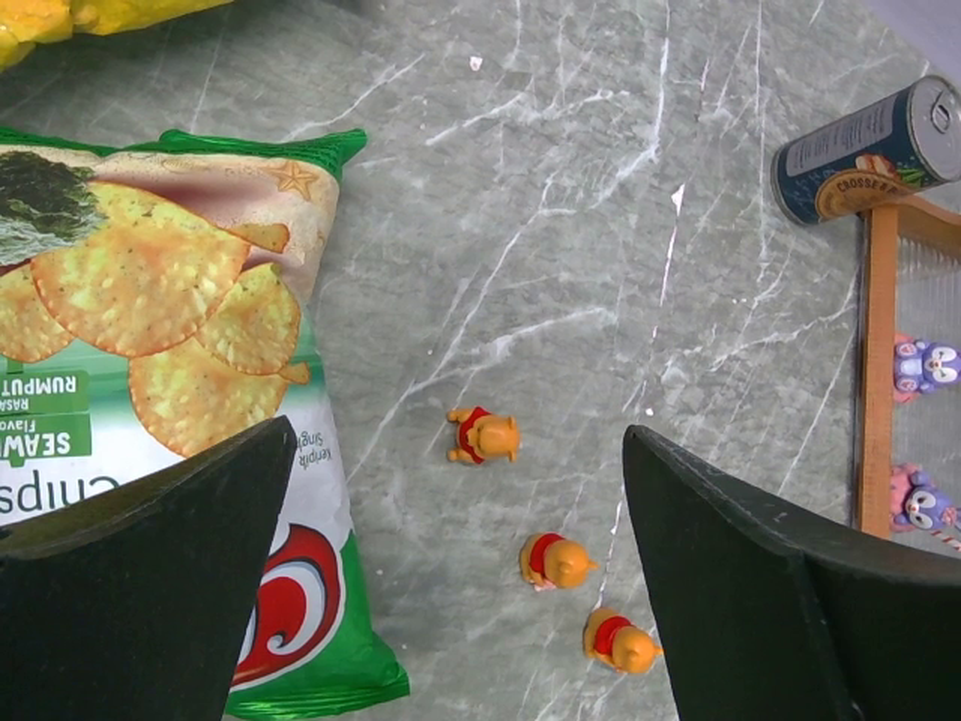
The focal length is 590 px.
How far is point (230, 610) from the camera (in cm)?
11.4
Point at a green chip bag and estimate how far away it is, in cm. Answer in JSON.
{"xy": [161, 262], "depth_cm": 21.1}
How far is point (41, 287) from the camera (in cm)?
20.0
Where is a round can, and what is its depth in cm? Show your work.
Pixel: (895, 149)
Edges: (851, 113), (892, 197)
Apparent size = sqrt((892 - 851)**2 + (197 - 113)**2) = 93 px
Physical size ~ 6.8 cm
Distance = focal length * physical size / apparent size = 590 * 6.8 / 93 = 43.1 cm
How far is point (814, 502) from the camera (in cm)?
46.9
